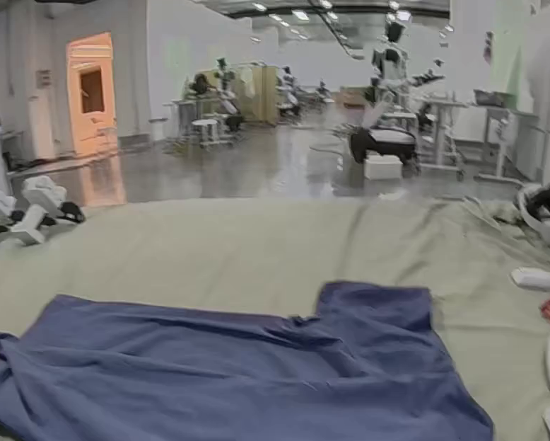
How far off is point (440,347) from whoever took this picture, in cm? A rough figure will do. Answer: approximately 43 cm
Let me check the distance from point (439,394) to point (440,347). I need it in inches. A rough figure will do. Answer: approximately 4 in
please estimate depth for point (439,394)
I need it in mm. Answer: approximately 354 mm
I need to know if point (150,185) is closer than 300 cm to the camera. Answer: no
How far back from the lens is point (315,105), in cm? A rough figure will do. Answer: approximately 689 cm
